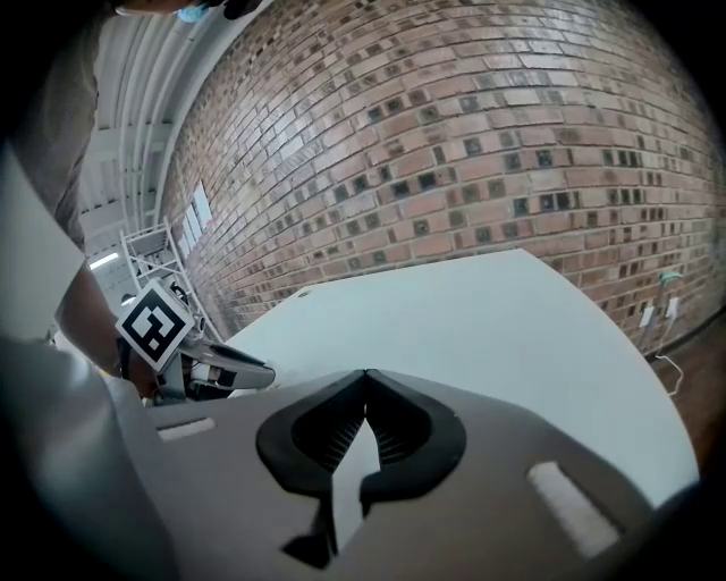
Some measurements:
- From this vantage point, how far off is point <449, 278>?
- ~351 mm.
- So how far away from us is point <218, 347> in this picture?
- ~182 mm.
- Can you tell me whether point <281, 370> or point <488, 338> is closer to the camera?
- Point <488, 338>.
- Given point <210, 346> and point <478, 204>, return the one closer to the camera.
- Point <210, 346>.
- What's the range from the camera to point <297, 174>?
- ~530 mm.
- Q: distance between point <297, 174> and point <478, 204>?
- ~595 mm.
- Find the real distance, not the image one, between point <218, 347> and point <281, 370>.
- ~104 mm.
